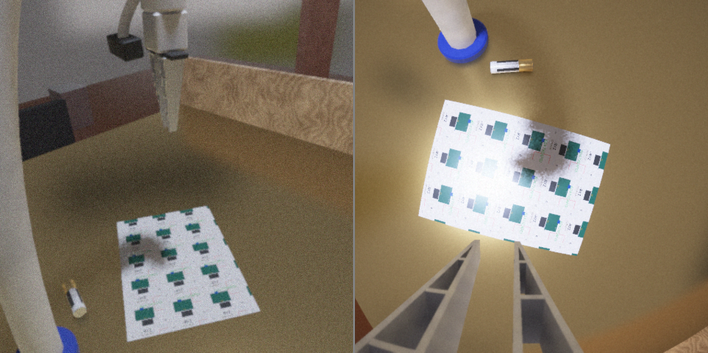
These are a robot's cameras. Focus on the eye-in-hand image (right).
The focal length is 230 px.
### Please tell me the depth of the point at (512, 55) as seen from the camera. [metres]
About 0.359 m from the camera.

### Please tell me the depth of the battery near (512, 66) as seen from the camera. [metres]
About 0.342 m from the camera.

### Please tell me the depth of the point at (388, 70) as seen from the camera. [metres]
About 0.341 m from the camera.

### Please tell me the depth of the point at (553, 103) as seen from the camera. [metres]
About 0.372 m from the camera.

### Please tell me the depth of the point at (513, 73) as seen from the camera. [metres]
About 0.362 m from the camera.

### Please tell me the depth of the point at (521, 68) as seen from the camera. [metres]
About 0.345 m from the camera.

